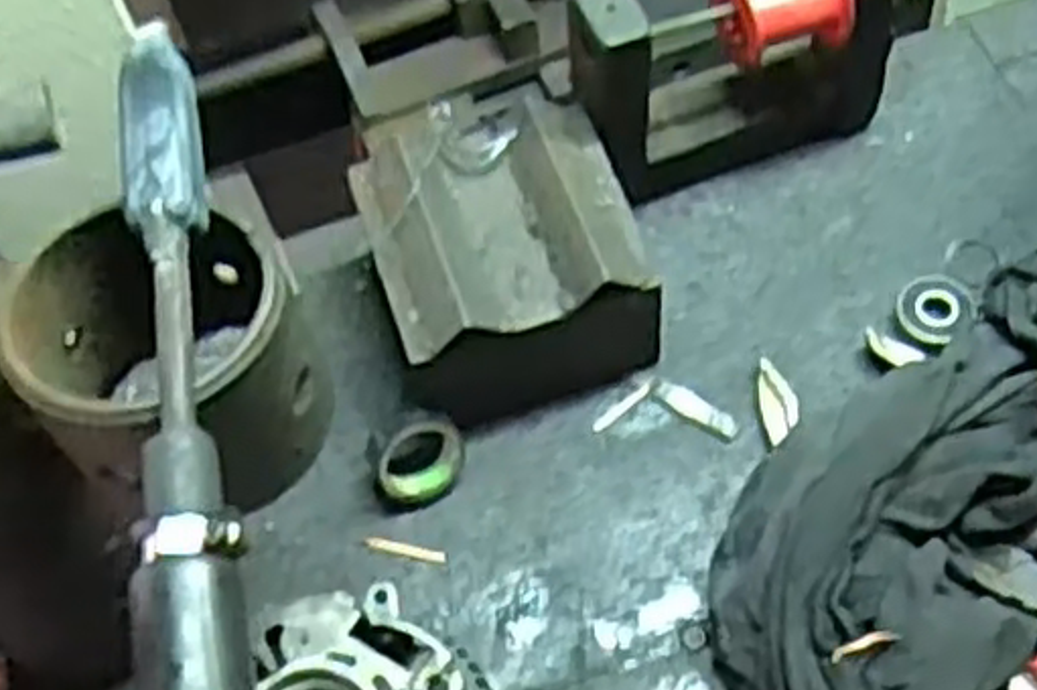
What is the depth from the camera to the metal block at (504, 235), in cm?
65.3
